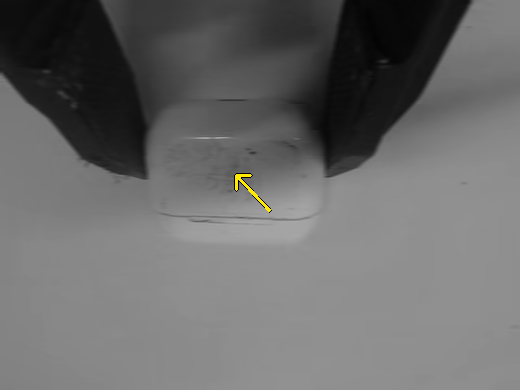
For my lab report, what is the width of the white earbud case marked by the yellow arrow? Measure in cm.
It measures about 5.0 cm.
